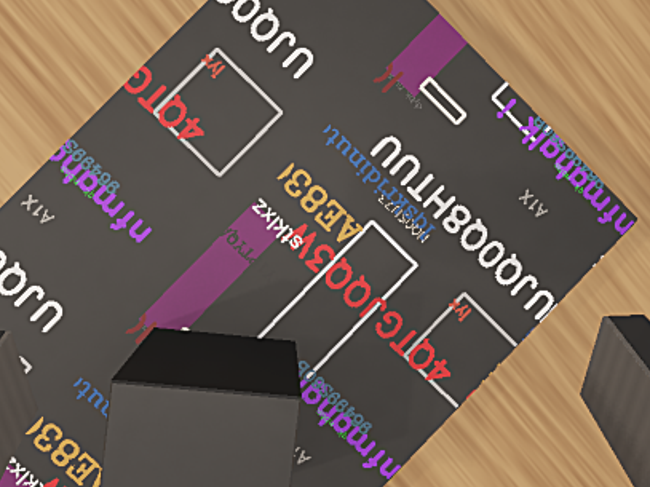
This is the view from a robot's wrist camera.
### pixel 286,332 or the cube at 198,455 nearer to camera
the cube at 198,455

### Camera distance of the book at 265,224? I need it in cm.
17.5 centimeters

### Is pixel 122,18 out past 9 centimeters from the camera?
yep

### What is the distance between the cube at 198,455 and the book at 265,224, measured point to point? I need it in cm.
7.1 centimeters

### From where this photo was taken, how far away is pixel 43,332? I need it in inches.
6.8 inches

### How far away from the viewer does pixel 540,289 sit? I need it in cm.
18.7 centimeters

